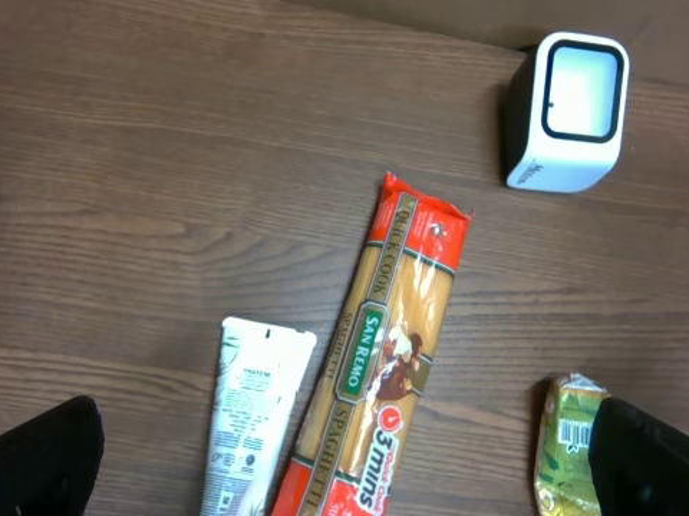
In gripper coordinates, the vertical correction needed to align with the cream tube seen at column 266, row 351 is 6.1 inches down.
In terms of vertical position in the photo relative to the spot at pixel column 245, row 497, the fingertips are further up.
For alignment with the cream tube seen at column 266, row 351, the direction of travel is left.
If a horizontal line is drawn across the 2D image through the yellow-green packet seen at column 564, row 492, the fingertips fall above it.
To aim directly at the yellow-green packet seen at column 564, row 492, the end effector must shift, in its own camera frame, down.
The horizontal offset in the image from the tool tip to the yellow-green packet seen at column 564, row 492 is 7.0 inches right.
